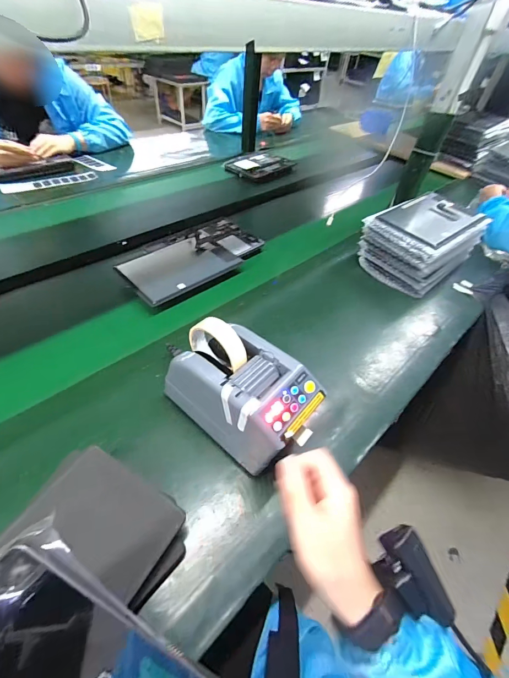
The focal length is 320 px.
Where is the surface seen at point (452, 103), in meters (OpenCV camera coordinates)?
(0.497, -0.591, 0.804)

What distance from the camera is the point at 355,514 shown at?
0.941ft

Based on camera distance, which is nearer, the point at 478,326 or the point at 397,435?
the point at 478,326

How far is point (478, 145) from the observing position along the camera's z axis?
1401 millimetres

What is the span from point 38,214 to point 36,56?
530mm

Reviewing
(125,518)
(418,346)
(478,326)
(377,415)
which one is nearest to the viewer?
(125,518)

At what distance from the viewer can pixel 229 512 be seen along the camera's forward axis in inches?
16.76

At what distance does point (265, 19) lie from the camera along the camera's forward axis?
53.2 cm

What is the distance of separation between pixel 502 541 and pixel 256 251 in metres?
1.262

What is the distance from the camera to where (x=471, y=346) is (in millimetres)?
871

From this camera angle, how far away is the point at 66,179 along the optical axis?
3.340ft

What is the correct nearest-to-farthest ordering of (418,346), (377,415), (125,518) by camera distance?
(125,518), (377,415), (418,346)

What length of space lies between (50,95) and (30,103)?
0.245 ft

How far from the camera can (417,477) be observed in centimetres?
118.0

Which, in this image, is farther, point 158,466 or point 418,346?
point 418,346

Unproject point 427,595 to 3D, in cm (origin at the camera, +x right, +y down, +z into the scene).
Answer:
(14.6, 21.7, 27.1)

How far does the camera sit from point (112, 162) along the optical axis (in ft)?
4.125

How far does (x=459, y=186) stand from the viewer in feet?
4.828

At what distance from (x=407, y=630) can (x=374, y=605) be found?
0.115 feet

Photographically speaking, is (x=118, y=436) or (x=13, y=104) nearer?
(x=118, y=436)

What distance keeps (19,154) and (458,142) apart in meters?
1.715

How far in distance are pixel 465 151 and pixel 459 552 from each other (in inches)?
63.41

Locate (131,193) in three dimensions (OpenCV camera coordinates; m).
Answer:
(-0.442, -0.523, 1.149)
